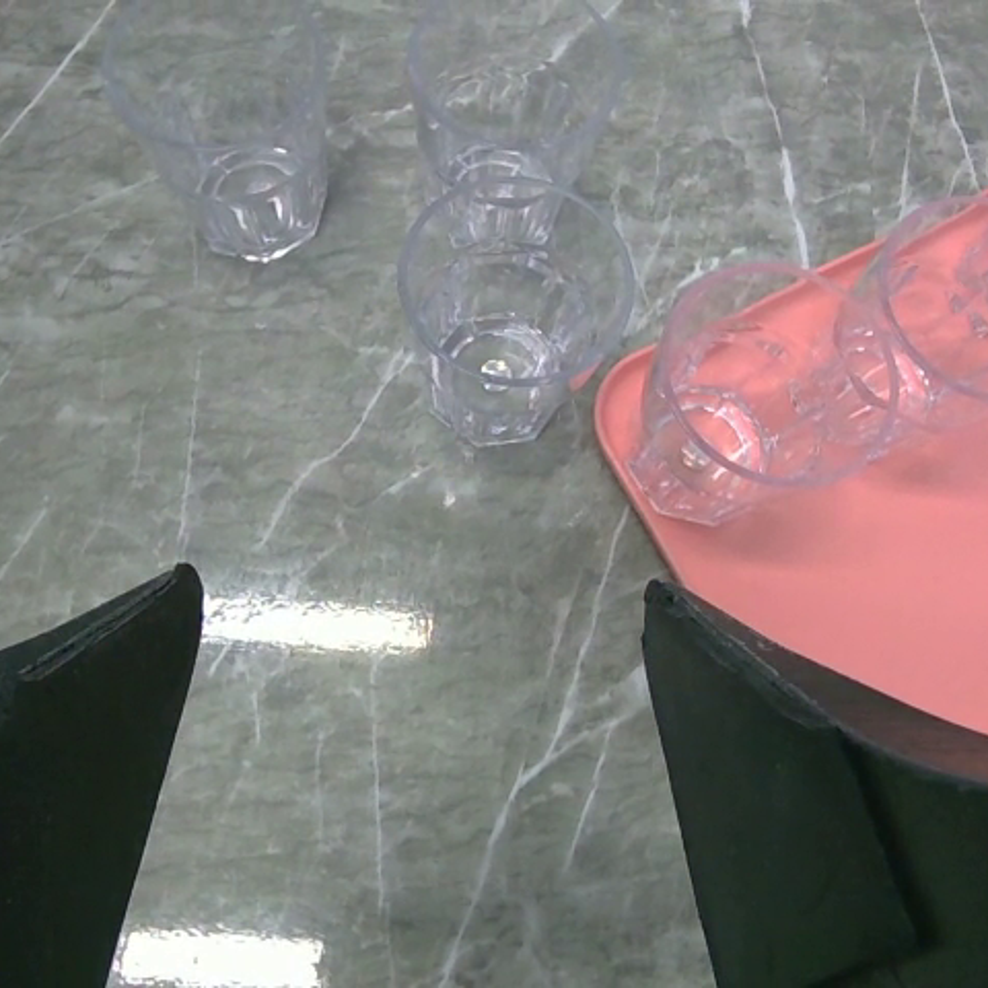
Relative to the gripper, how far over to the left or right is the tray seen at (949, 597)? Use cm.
22.1 right
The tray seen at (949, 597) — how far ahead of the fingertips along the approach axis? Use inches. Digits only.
4.3
